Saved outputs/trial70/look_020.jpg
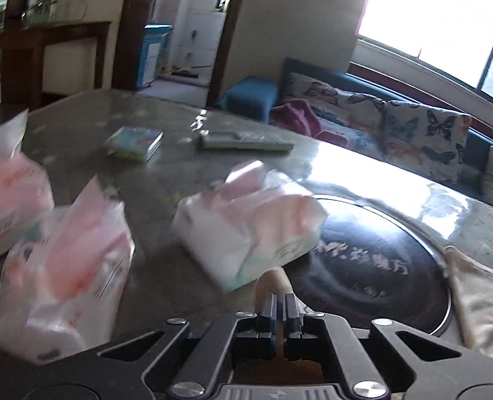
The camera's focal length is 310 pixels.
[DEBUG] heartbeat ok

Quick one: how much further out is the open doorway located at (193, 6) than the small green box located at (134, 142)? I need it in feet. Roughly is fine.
11 feet

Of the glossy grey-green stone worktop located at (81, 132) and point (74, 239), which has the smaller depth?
Point (74, 239)

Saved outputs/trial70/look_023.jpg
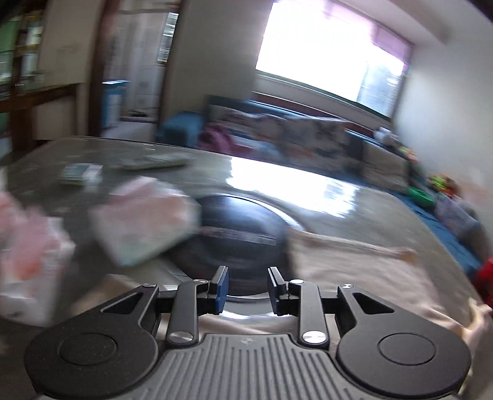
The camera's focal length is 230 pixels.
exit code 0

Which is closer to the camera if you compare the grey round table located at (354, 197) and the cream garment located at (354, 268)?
The cream garment

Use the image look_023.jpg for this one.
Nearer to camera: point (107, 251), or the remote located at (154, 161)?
Point (107, 251)

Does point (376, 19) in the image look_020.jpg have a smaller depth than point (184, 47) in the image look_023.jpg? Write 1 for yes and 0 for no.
0

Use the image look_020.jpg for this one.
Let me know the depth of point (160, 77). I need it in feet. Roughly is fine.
12 feet

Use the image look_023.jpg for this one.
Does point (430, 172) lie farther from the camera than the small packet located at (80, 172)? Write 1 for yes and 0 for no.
1

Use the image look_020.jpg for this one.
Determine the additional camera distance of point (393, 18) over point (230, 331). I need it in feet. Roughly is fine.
7 feet

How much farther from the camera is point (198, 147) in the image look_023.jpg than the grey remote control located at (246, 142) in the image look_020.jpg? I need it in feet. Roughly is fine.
3 feet

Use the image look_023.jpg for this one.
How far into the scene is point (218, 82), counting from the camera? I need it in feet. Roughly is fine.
6 feet

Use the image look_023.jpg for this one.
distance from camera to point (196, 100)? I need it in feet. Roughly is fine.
6 feet

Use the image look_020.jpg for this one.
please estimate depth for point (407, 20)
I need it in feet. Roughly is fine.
7 feet

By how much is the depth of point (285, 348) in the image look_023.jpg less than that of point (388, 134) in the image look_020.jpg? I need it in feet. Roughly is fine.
5 feet

